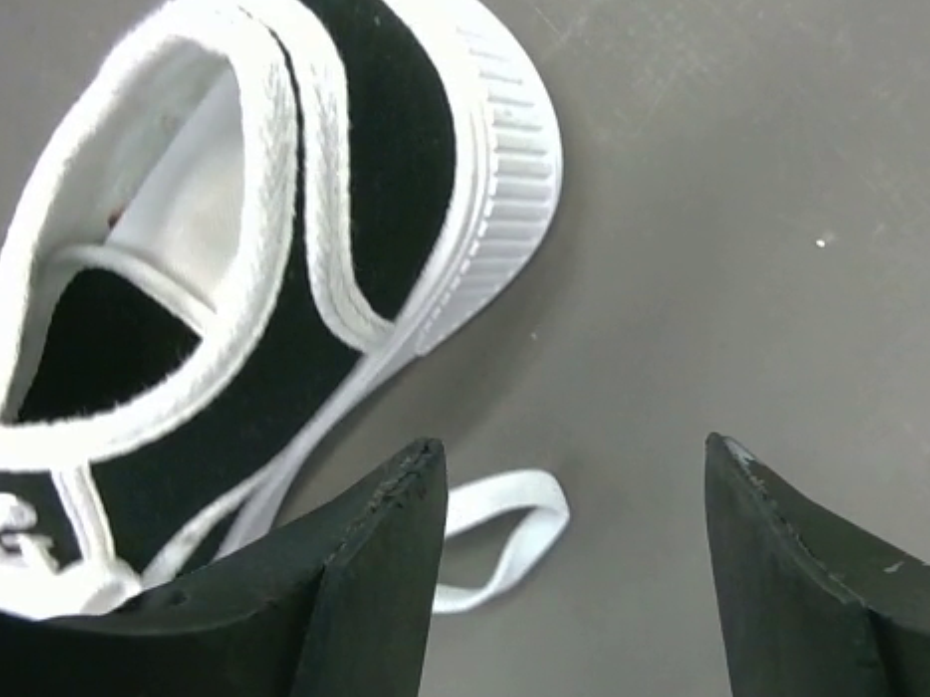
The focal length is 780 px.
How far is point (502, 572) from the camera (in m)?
0.206
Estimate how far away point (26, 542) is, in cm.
14.8
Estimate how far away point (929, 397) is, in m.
0.178
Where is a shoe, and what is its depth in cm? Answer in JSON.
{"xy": [303, 170], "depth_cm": 11.6}
